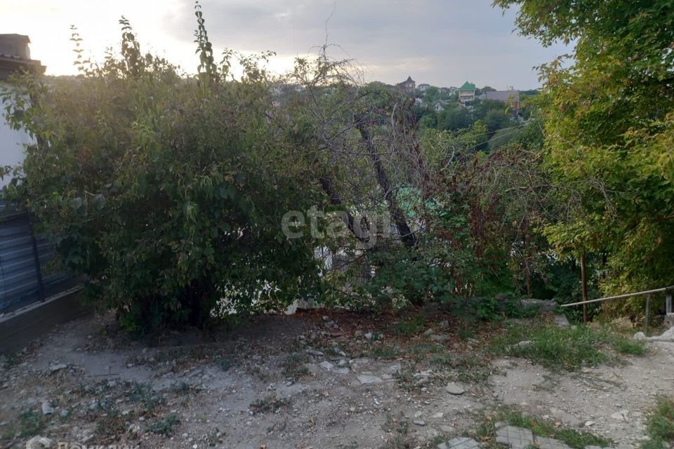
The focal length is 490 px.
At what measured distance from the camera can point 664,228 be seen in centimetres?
740

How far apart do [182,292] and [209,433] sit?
198 cm

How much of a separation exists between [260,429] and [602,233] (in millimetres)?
6444

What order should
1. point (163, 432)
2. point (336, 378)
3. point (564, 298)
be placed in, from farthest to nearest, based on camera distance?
point (564, 298)
point (336, 378)
point (163, 432)

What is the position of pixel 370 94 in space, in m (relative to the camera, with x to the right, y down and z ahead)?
(0.46, -1.81, 6.75)

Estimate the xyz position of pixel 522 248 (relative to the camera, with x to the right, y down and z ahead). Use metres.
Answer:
(2.70, 0.35, 7.07)

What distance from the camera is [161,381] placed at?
4.41m

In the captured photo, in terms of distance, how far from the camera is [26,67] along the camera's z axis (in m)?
6.84

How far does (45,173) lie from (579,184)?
256 inches

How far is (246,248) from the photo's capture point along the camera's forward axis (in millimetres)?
4902

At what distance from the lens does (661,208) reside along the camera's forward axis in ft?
23.7

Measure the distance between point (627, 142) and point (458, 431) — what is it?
4822mm

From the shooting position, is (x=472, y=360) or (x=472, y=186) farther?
(x=472, y=186)

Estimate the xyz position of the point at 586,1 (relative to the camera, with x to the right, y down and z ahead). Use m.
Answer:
(3.51, -3.14, 6.83)

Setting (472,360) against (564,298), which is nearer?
(472,360)

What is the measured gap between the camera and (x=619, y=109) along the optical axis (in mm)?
7148

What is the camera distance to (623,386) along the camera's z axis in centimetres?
423

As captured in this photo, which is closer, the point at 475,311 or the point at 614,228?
the point at 475,311

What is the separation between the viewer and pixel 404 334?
5.78 metres

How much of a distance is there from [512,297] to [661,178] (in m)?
2.45

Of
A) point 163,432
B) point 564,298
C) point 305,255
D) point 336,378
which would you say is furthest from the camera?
point 564,298

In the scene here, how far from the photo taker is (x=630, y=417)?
371 centimetres

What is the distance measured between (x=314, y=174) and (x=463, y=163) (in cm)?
279
